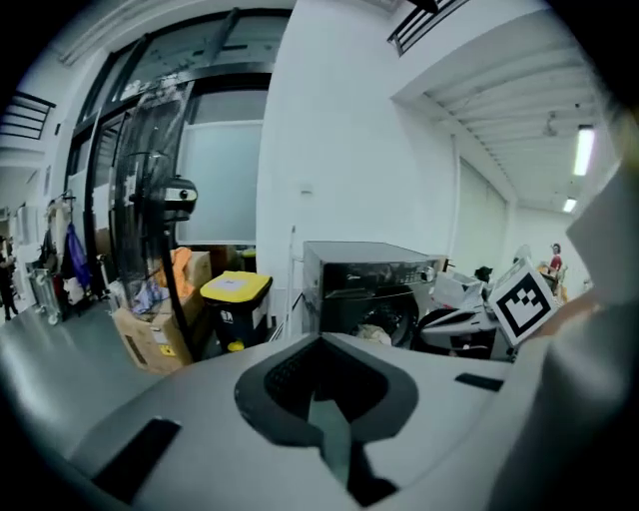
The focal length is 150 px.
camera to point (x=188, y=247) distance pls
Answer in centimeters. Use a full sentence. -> In this image, the depth of point (x=188, y=247) is roughly 126.6 cm.
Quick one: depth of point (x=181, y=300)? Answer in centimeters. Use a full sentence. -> Point (x=181, y=300) sits 75.5 cm from the camera.
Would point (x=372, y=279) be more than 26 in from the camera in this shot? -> no
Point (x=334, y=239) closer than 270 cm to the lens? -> yes
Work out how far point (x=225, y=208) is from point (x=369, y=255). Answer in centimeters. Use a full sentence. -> The actual distance between point (x=225, y=208) and point (x=369, y=255) is close to 135.9 cm.
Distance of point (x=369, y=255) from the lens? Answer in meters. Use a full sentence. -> Measured from the camera, point (x=369, y=255) is 0.622 m away.
